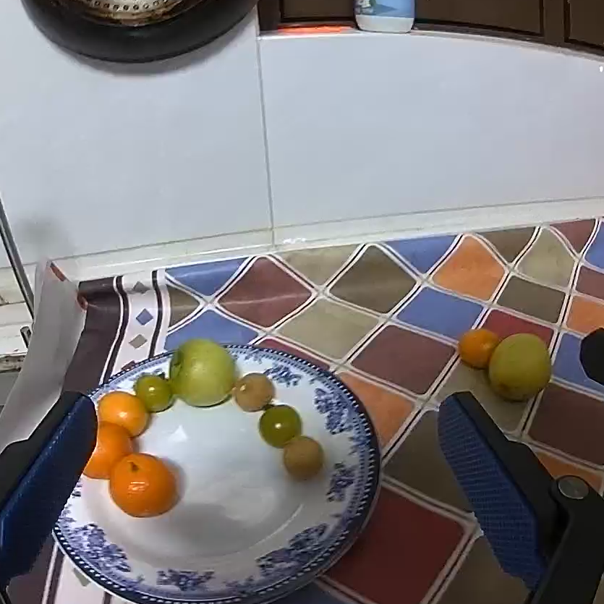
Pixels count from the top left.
deeper of the blue-patterned plate and the largest green fruit @ x=201, y=373 ... The largest green fruit.
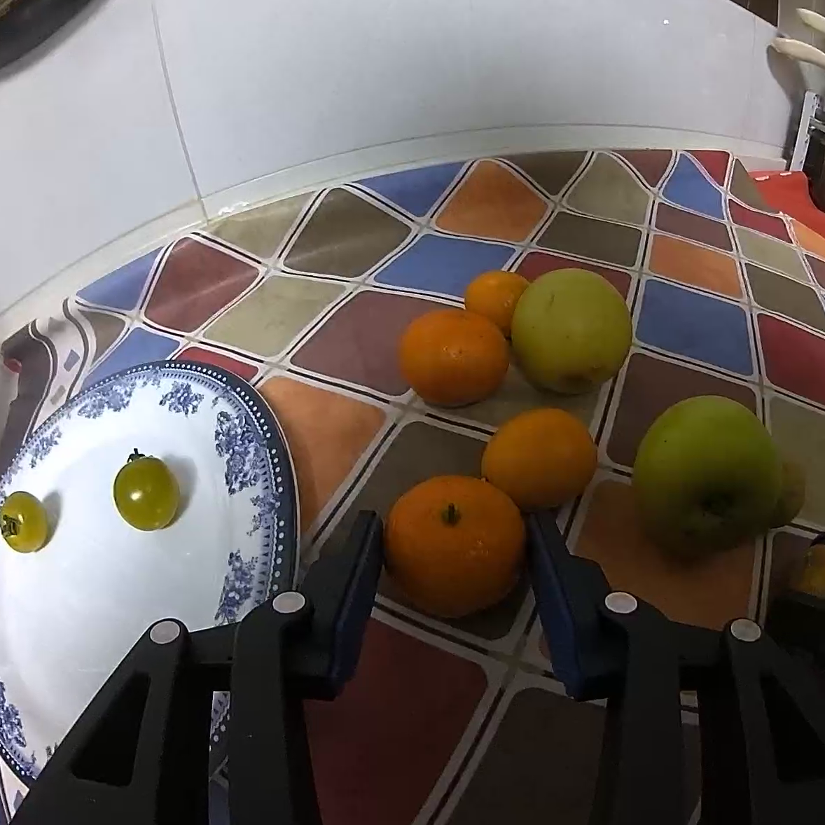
deeper of the blue-and-white plate and the orange @ x=452, y=532 ... The blue-and-white plate.
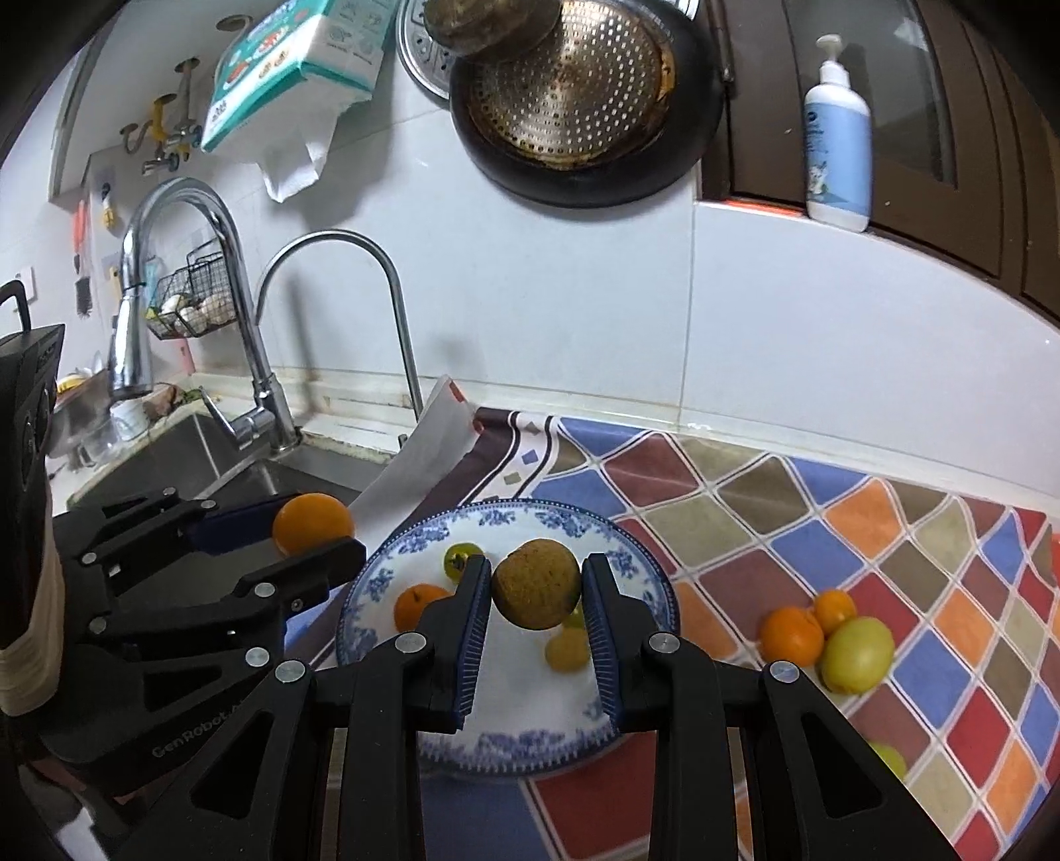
deeper of the brownish round fruit @ x=535, y=584 and the patterned cloth ... The patterned cloth.
